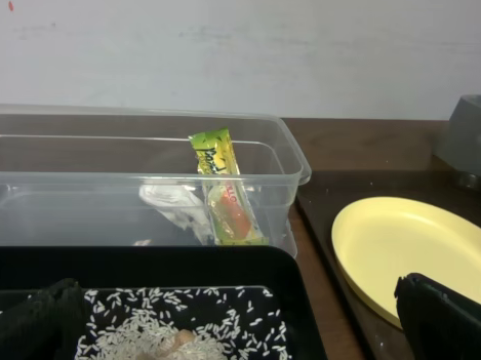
The lateral offset of the yellow-green plate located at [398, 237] from the gripper fingertips is 176 millimetres to the right.
